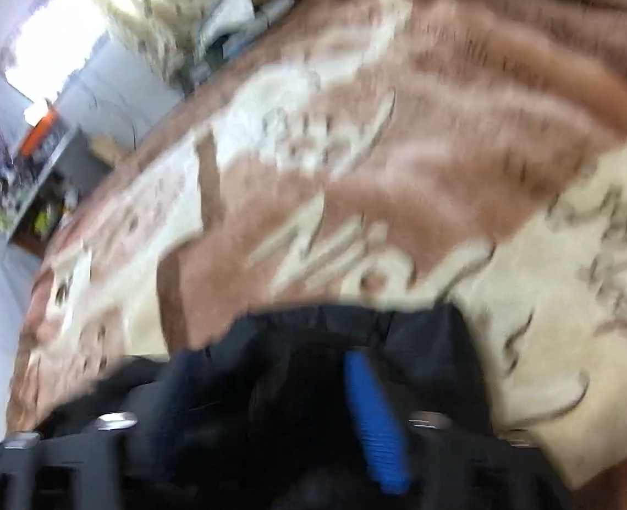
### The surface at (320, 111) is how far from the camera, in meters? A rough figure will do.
0.54

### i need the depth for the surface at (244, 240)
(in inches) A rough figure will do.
19

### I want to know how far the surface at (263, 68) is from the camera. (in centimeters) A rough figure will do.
77

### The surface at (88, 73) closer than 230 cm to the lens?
Yes

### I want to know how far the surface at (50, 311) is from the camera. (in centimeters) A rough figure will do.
81

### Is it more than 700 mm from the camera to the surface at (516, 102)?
No

